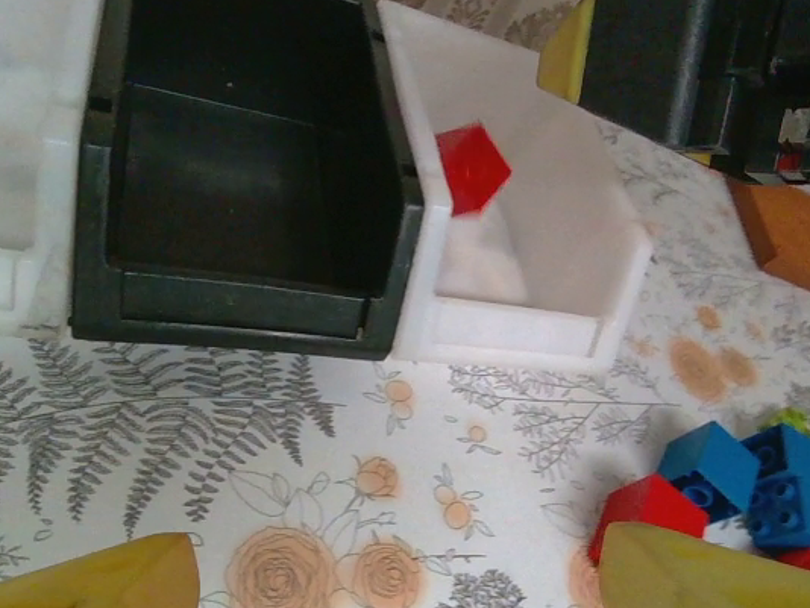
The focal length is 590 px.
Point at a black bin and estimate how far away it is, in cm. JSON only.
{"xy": [249, 216], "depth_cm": 28.9}
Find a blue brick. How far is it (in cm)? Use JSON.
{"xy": [704, 461], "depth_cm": 28.5}
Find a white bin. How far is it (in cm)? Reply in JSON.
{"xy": [528, 284], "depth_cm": 34.7}
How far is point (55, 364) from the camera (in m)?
0.22
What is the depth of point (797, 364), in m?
0.42
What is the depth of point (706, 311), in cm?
41.2
